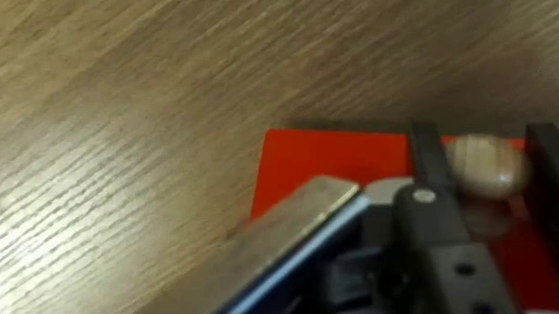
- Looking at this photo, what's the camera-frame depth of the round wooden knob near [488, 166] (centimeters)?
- 15.7 centimetres
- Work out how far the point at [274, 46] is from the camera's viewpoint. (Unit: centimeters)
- 20.4 centimetres
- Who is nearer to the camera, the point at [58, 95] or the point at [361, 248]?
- The point at [361, 248]
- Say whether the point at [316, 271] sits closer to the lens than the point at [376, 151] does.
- Yes
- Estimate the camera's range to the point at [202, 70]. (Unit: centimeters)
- 21.1 centimetres
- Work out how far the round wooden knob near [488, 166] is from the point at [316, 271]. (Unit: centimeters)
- 6.2 centimetres
